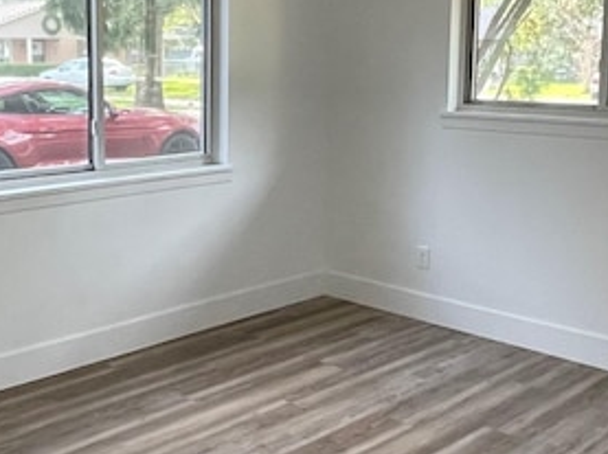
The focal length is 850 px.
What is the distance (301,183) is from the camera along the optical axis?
193 inches

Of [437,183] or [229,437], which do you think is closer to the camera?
[229,437]

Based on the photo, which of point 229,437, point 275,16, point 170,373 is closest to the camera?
point 229,437

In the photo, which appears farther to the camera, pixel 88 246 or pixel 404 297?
pixel 404 297

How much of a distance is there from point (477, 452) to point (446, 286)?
1.49 meters

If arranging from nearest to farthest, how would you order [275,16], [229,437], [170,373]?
[229,437]
[170,373]
[275,16]

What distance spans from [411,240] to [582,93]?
3.93ft

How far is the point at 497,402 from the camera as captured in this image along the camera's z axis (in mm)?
3703

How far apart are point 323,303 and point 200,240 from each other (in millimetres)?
963

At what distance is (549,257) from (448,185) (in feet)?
2.08

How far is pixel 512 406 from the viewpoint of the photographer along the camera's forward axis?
367 cm

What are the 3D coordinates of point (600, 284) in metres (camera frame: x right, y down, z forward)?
(1.36, 0.25, 4.08)

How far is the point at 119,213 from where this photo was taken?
396 centimetres

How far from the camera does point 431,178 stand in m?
4.59

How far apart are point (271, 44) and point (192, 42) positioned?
1.56 feet

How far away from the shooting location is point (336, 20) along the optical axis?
4.77 metres

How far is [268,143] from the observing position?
4670mm

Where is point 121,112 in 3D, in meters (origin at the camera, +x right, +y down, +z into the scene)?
(-0.89, -0.56, 4.04)

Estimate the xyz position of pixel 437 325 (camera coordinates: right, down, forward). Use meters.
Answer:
(0.71, 0.52, 4.66)

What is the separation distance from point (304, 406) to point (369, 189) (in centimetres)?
163

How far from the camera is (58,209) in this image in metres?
3.70

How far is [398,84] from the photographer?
460 centimetres
